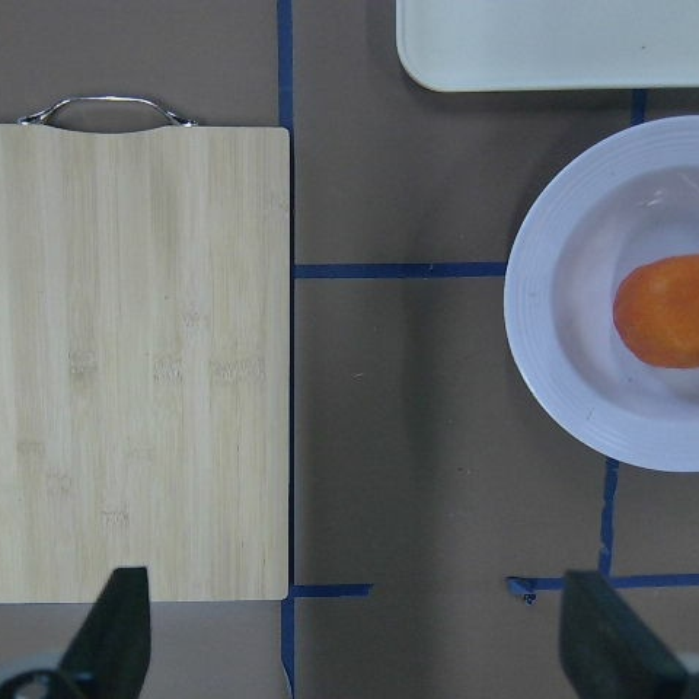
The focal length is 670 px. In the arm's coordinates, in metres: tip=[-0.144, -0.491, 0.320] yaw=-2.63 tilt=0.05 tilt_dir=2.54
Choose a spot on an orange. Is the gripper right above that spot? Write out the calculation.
Orange: pixel (682, 309)
Spot straight below the gripper: (303, 362)
Offset right in the image ≈ 0.241 m
Offset up in the image ≈ 0.040 m
Image right, in the arm's axes = (cos(yaw), sin(yaw)) = (cos(-2.63), sin(-2.63)) = (-0.872, -0.490)
Image up, in the arm's axes = (-sin(yaw), cos(yaw)) = (0.490, -0.872)
Move = offset right · image right + offset up · image up = 0.241 · (-0.872, -0.490) + 0.040 · (0.490, -0.872) = (-0.191, -0.153) m
New position = tip + move = (-0.144, -0.491) + (-0.191, -0.153) = (-0.335, -0.644) m
Distance to move = √((-0.191)² + (-0.153)²) = 0.245 m
Lined up (within 0.02 m)? 0.245 ≥ 0.02, so no
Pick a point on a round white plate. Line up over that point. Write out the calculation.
Round white plate: pixel (666, 188)
Spot straight below the gripper: (303, 362)
Offset right in the image ≈ 0.242 m
Offset up in the image ≈ 0.119 m
Image right, in the arm's axes = (cos(yaw), sin(yaw)) = (cos(-2.63), sin(-2.63)) = (-0.872, -0.490)
Image up, in the arm's axes = (-sin(yaw), cos(yaw)) = (0.490, -0.872)
Move = offset right · image right + offset up · image up = 0.242 · (-0.872, -0.490) + 0.119 · (0.490, -0.872) = (-0.153, -0.222) m
New position = tip + move = (-0.144, -0.491) + (-0.153, -0.222) = (-0.297, -0.713) m
Distance to move = √((-0.153)² + (-0.222)²) = 0.270 m
Already lined up (within 0.02 m)? 0.270 ≥ 0.02, so no
